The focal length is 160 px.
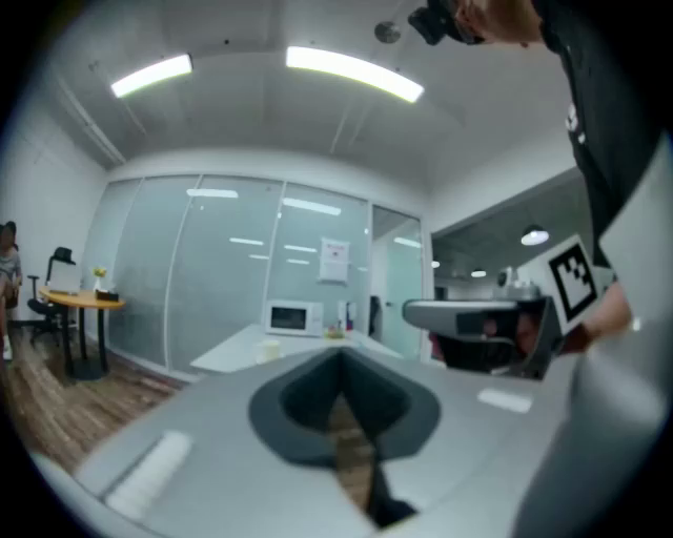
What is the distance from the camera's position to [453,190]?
5.813 feet

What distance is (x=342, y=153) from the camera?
1.928m

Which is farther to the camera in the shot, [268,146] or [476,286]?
[476,286]

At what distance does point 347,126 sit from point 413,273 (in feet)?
7.654

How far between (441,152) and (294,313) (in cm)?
308.0

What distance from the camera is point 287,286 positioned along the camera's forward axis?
4.933 ft

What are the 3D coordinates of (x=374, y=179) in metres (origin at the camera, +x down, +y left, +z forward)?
(-1.275, -0.509, 2.011)

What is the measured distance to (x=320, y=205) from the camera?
172.4cm

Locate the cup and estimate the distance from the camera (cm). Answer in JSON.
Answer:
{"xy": [268, 350], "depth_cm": 60.4}

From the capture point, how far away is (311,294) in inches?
61.37

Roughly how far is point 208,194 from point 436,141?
337.3cm

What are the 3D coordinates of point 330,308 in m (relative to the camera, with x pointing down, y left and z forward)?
(0.394, 0.079, 1.595)

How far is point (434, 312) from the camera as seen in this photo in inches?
5.00

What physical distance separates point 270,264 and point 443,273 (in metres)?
4.986

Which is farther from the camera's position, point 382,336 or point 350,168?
point 382,336

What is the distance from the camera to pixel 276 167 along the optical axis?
1.632 m

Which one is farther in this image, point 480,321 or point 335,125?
point 335,125

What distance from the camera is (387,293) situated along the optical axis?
2331 millimetres
